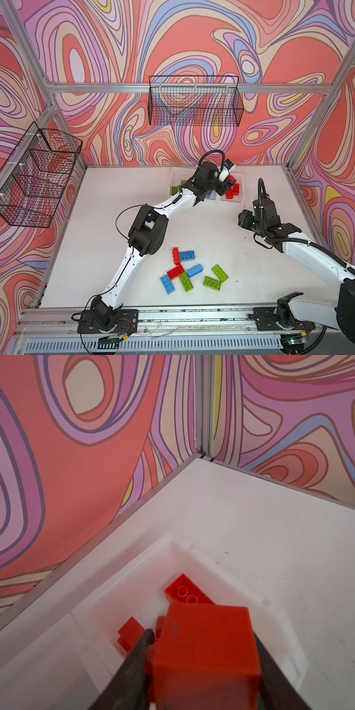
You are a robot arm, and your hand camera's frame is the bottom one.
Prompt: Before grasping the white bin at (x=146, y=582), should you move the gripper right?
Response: nope

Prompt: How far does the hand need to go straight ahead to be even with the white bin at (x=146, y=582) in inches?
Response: approximately 4.5 inches

